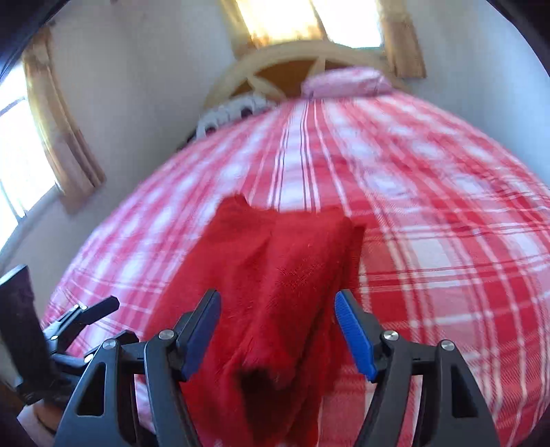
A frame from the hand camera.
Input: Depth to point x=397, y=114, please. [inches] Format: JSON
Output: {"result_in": 24.0}
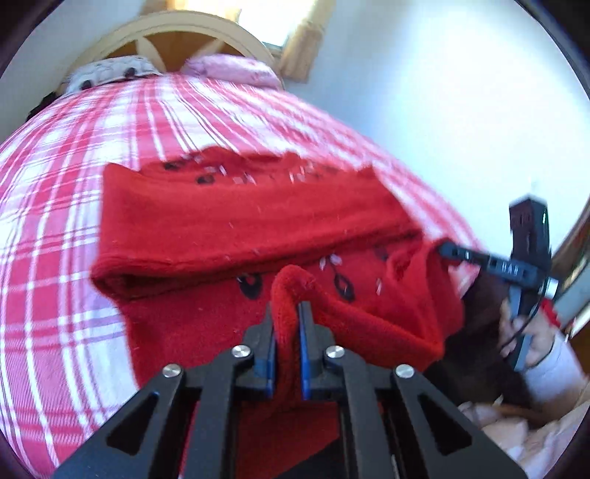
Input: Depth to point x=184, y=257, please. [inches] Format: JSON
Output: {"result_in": 5.8}
